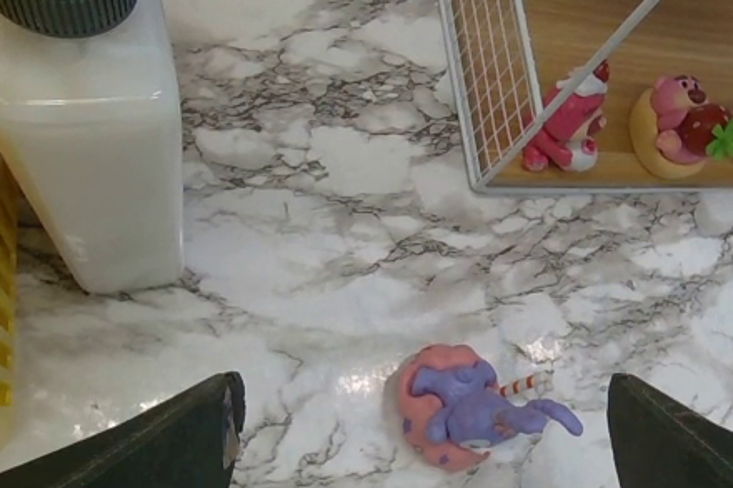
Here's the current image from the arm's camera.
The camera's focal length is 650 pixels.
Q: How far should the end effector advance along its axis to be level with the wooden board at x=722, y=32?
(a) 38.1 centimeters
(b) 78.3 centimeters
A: (a)
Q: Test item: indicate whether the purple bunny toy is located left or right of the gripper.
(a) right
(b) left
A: (a)
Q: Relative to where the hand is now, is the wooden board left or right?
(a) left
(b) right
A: (b)
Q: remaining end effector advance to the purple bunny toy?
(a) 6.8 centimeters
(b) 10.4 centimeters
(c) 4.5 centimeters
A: (a)
